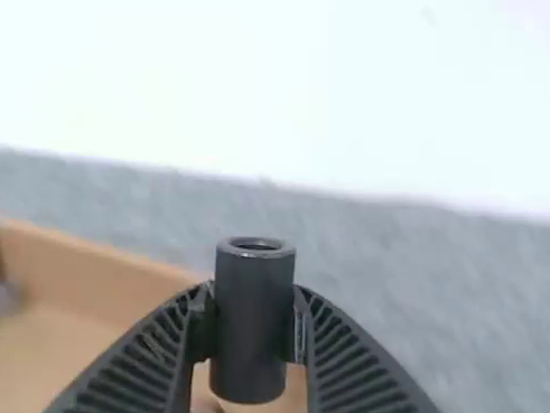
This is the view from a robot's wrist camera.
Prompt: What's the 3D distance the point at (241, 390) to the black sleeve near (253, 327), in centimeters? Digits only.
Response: 1.6

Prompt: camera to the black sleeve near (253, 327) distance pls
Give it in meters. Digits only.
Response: 0.114

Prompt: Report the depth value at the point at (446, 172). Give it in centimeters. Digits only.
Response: 38.7

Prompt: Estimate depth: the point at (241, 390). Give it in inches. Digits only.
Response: 4.6

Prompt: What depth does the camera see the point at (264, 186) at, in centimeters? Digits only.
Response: 41.0

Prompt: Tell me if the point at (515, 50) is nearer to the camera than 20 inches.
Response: yes

